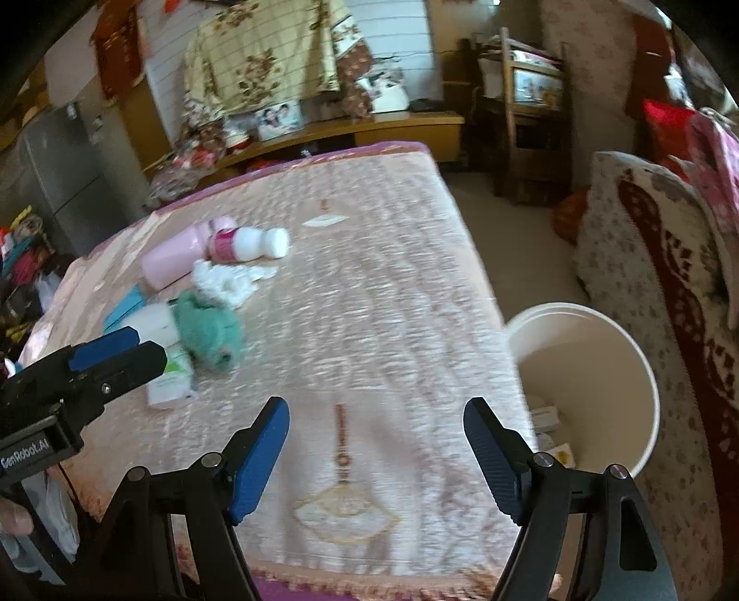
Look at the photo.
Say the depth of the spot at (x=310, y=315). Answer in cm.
28.1 centimetres

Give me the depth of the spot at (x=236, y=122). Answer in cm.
118.9 centimetres

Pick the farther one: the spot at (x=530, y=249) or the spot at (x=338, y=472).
the spot at (x=530, y=249)

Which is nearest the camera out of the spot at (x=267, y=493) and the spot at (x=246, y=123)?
the spot at (x=267, y=493)

